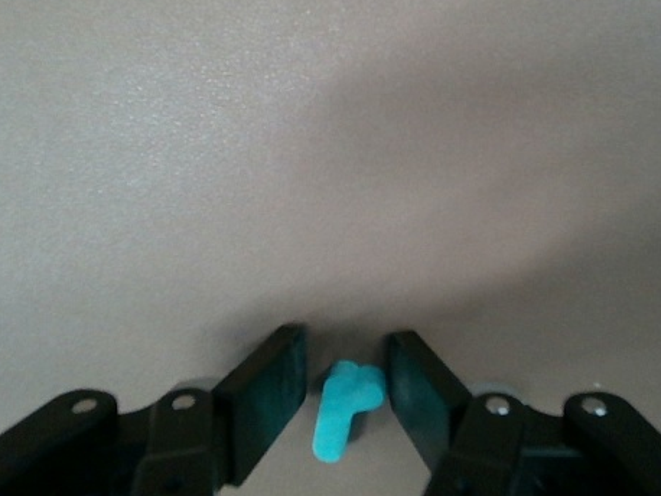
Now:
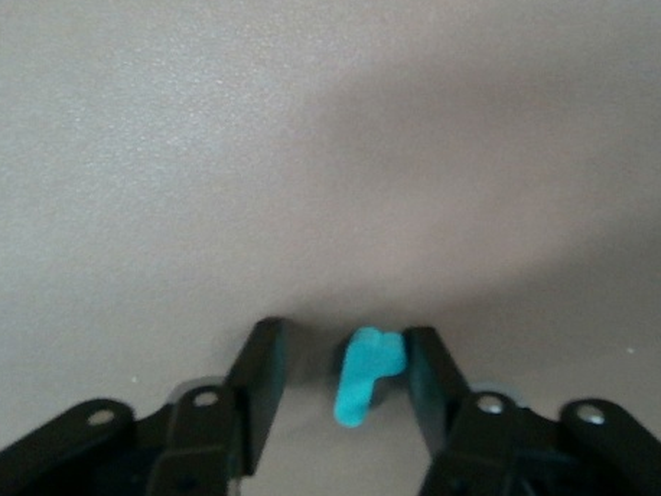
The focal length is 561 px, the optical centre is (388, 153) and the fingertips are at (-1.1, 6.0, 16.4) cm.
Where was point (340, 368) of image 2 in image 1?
[319, 402]
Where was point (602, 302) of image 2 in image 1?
[582, 306]
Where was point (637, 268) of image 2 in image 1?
[615, 271]
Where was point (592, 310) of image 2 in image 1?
[573, 315]
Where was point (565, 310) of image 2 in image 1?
[546, 317]
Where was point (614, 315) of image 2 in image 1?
[593, 318]
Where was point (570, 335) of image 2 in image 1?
[552, 342]
